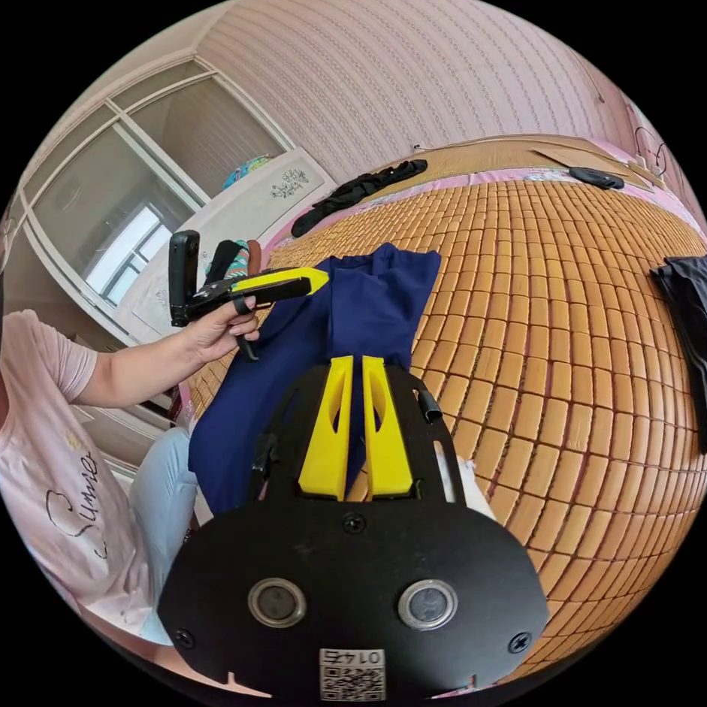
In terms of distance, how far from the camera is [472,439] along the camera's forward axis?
5.43 inches

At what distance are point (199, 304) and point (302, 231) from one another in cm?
84.2

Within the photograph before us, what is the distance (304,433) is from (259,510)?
3.3 cm

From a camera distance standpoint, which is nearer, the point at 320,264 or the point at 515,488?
the point at 515,488

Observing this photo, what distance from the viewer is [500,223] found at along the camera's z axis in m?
0.245

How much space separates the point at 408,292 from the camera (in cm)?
23.4

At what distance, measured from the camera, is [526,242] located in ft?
0.674

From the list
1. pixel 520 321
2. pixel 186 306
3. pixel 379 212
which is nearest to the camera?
pixel 520 321

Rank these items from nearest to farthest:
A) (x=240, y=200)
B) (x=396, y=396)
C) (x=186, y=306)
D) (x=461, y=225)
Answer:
(x=396, y=396), (x=186, y=306), (x=461, y=225), (x=240, y=200)

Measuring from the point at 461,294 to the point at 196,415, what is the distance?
24.44 inches

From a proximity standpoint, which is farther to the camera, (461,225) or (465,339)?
(461,225)

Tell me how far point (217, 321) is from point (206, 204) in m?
1.273

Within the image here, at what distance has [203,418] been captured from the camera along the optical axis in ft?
1.250

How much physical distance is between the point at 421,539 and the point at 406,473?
2.3cm

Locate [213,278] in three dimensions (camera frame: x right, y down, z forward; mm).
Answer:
(-538, -291, 682)

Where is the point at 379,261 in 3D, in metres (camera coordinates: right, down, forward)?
(0.041, -0.149, 0.323)

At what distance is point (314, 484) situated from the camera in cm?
5.7

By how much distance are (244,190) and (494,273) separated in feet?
4.875

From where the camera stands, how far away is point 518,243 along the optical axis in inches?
8.34

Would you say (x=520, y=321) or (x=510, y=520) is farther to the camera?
(x=520, y=321)

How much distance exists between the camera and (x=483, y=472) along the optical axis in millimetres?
121

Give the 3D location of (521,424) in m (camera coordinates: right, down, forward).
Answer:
(0.125, 0.052, 0.123)

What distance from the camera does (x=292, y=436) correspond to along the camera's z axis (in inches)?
2.81
